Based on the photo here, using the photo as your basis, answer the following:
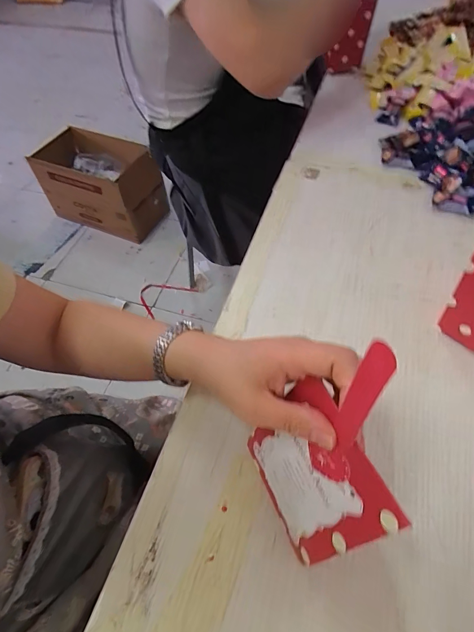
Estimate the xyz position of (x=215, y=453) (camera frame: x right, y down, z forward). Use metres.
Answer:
(-0.019, 0.120, 0.314)

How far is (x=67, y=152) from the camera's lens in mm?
1529

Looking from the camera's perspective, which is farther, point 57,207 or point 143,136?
point 143,136

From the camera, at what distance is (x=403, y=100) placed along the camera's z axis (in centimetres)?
60.5

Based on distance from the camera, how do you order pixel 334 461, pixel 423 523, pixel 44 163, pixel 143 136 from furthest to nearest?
1. pixel 143 136
2. pixel 44 163
3. pixel 423 523
4. pixel 334 461

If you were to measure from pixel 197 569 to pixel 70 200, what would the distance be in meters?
1.496

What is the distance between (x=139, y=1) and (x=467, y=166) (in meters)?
0.583

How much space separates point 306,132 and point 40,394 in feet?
1.884

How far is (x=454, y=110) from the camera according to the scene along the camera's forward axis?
0.545 meters

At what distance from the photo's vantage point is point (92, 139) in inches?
58.11

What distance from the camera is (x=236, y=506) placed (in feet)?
0.945

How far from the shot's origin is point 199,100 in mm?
708

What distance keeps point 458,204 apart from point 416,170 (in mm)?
89

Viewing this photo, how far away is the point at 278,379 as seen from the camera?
0.746 feet

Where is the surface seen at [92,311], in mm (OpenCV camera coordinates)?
(-145, -4, 361)

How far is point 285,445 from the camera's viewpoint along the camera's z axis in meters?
0.257

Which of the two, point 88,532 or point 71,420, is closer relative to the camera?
point 88,532

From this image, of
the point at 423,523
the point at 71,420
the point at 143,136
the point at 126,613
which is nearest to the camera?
the point at 126,613

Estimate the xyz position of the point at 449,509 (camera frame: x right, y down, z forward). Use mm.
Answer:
(168, 153, 285)

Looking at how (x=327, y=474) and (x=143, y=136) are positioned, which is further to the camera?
(x=143, y=136)

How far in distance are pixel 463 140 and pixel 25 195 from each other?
176.1cm

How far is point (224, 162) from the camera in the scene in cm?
76.0

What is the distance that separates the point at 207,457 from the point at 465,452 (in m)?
0.221
